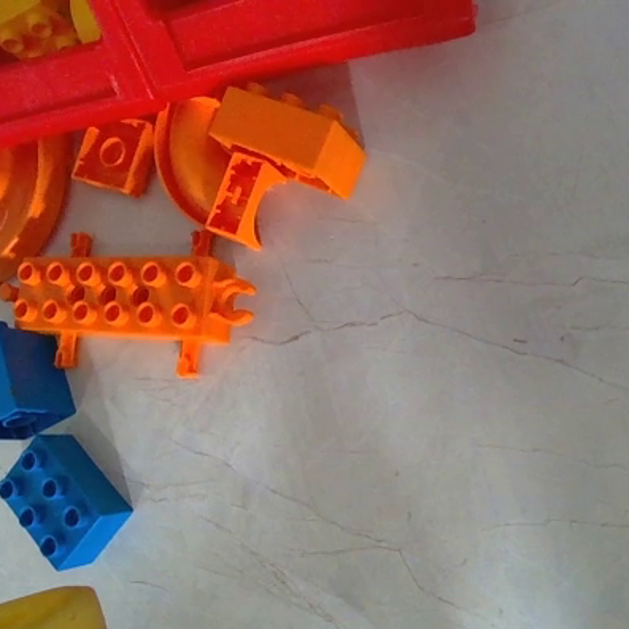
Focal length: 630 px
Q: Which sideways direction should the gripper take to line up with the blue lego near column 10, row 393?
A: left
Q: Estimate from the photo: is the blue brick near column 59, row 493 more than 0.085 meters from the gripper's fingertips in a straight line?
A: yes
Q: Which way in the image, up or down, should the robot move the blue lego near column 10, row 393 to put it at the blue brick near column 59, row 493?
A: down
